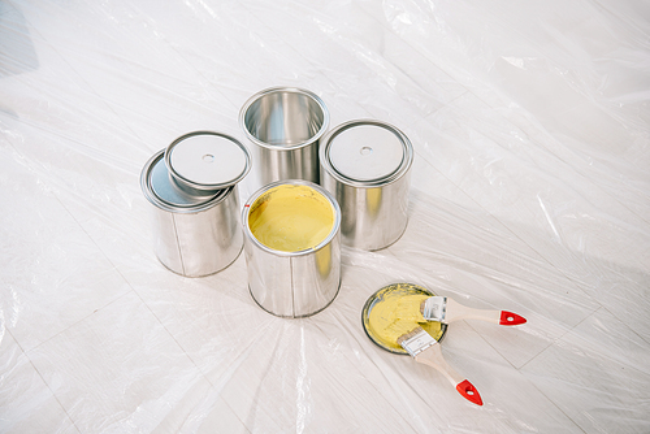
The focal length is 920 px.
- Does the yellow paint inside can at (291, 218) surpass 0.4 metres in width? Write 1 for yes and 0 for no.
= 0
- Work out how long the round can lid at (207, 160) is. [m] Leave out the unit.
= 0.15
- In this image, is the paintbrush with red handle at (451, 311) narrower than 0.099 metres? Write 1 for yes and 0 for no.
= 1
- What's the overall length of the paintbrush with red handle at (451, 311) in m? Leave out the unit.
= 0.22
- Find the distance between the yellow paint inside can at (291, 218) and the round can lid at (207, 160). [m] Leave out the unit.
= 0.19
- Please compute the straight-line distance between the paintbrush with red handle at (451, 311) and the open paint can with yellow paint at (293, 247). [m] Leave out the unit.
= 0.30
